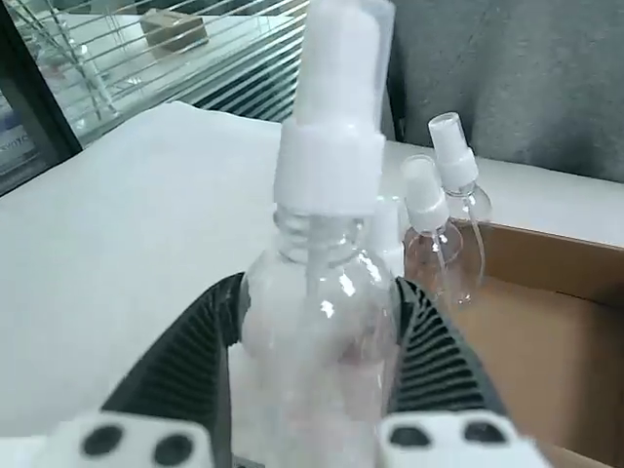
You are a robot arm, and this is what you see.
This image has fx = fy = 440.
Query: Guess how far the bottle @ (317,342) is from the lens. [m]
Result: Looks like 0.115 m.
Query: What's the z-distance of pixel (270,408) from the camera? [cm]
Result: It's roughly 12.6 cm from the lens.
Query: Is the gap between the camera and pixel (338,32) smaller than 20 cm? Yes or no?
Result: yes
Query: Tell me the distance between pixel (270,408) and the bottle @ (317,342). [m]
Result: About 0.028 m, straight-line.
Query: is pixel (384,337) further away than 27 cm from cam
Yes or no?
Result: no
